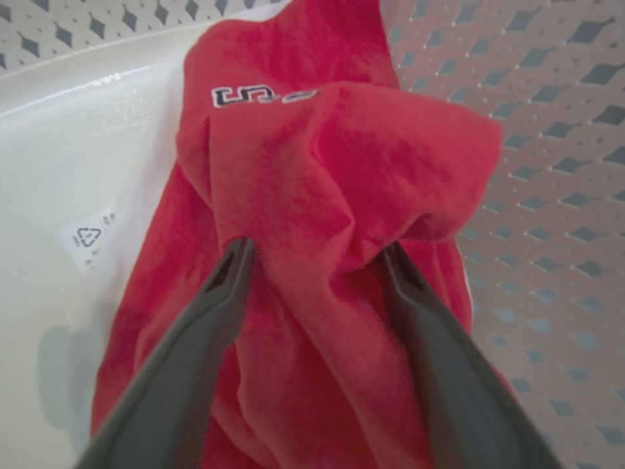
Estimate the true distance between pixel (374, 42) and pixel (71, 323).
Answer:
17.4 centimetres
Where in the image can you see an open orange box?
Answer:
no open orange box visible
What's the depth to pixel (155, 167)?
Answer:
14.2 centimetres
